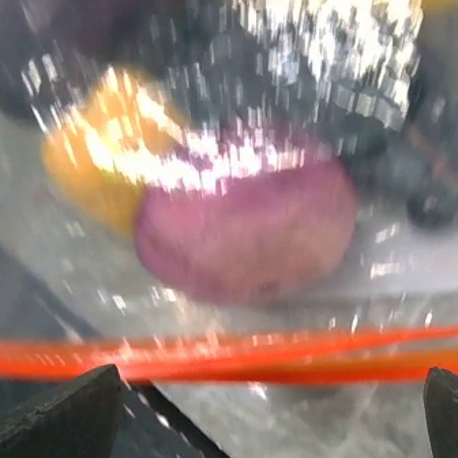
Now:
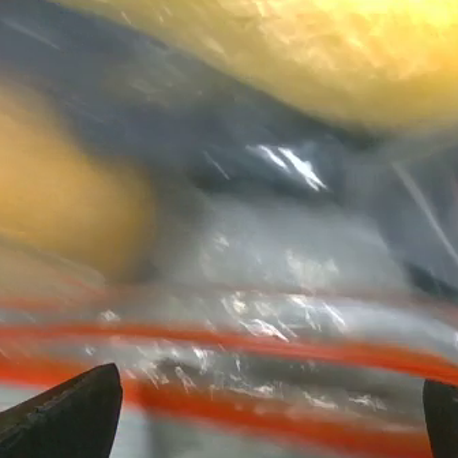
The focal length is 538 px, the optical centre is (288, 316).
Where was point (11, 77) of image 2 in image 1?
out of view
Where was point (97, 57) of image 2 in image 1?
out of view
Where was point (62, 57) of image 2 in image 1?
out of view
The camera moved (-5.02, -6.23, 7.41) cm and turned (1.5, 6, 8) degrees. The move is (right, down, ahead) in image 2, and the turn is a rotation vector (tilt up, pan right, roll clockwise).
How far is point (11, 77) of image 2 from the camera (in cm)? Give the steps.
Match in image 1: out of view, so can't triangulate
Depth by eye: about 17.9 cm
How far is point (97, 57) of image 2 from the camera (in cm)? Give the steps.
Match in image 1: out of view, so can't triangulate
Depth by eye: about 17.6 cm
